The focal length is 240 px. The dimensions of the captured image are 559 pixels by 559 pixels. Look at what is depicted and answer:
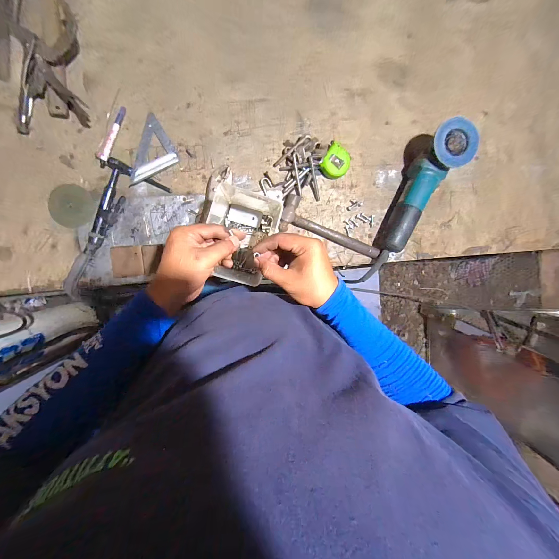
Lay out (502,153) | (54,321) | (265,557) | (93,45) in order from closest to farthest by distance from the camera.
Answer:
(265,557)
(93,45)
(502,153)
(54,321)

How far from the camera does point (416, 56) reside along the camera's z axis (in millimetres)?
537

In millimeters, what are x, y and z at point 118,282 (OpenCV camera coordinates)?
(-388, 7, 577)

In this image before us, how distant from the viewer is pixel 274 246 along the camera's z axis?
0.343 meters

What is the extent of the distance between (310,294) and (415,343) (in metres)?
1.497

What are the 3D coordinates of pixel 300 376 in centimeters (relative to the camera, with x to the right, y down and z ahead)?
(2.0, 9.4, 23.1)

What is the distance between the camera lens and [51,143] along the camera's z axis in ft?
1.737

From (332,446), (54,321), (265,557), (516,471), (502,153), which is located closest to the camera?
(265,557)

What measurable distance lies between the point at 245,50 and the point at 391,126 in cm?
37.7

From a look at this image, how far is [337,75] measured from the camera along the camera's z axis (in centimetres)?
53.8

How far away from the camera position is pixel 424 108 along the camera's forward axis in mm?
561

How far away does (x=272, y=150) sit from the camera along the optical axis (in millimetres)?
563

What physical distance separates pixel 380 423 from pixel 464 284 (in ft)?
5.495

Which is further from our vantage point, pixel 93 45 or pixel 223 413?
pixel 93 45

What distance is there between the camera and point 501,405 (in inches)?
63.49

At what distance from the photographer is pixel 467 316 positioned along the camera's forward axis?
145.0 centimetres

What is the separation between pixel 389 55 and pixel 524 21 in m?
0.298

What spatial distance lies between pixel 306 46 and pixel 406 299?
4.499 ft

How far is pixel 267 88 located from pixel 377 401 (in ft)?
2.115

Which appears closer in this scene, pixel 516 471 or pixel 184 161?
pixel 516 471

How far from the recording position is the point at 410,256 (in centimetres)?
61.8

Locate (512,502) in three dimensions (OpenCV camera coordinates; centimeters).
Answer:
(16.8, 16.1, 17.3)

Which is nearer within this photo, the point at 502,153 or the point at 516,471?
the point at 516,471
